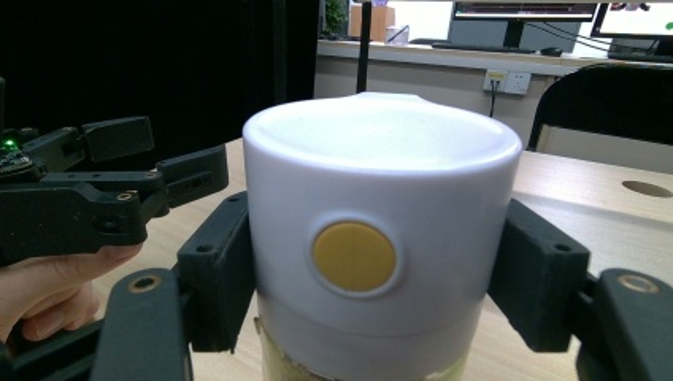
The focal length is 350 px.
**Question:** depth of pixel <246, 65>
(Unit: millimeters) A rough figure will do.
**Answer:** 1537 millimeters

**Question:** please estimate depth for pixel <624, 57>
(Unit: millimeters) A rough figure will do.
**Answer:** 1342 millimeters

**Question:** Is it more than 100 millimeters from the camera to pixel <232, 294>?
**Answer:** Nope

**Question:** Tell me how far into the scene pixel <464, 230> sits, measured from the camera. (Unit: millimeters) A rough figure will do.
**Answer:** 63 millimeters

**Question:** Estimate the camera's range to pixel <464, 54>. (Unit: millimeters) A rough figure will do.
**Answer:** 1450 millimeters

**Question:** How far back from the lens is pixel <94, 300>, in millimeters? A rough figure will do.
**Answer:** 192 millimeters

**Question:** Guess how far pixel <235, 167> is from the lens. (Unit: millimeters) A rough figure will do.
**Answer:** 440 millimeters

